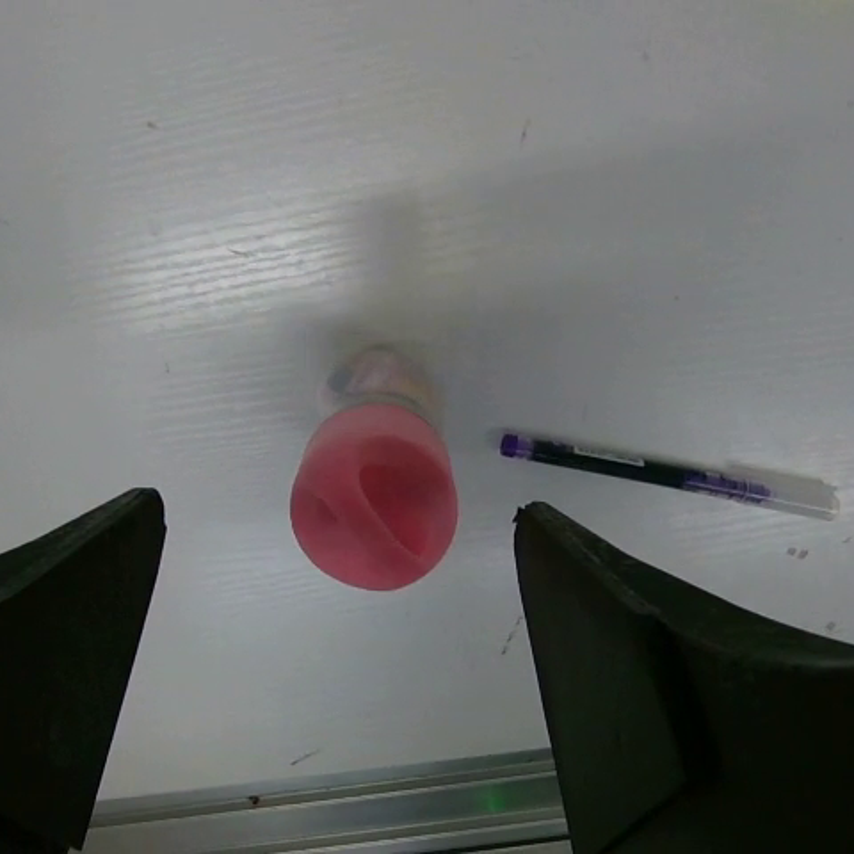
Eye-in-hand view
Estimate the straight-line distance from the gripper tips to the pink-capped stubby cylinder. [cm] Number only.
2.1
